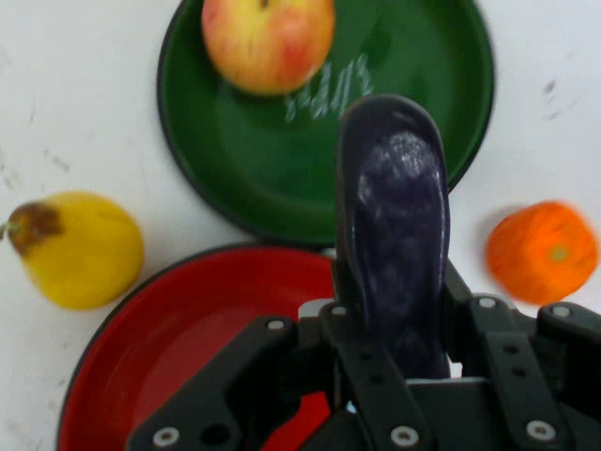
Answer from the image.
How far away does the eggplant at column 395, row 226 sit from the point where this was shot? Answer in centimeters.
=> 17.0cm from the camera.
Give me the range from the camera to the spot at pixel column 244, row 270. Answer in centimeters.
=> Approximately 36.5cm.
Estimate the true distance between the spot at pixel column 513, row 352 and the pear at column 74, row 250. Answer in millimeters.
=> My estimate is 271mm.
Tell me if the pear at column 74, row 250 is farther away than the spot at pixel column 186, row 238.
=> No.
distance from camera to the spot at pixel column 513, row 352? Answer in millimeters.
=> Estimated at 122mm.
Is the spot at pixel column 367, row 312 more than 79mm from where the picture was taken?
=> Yes.
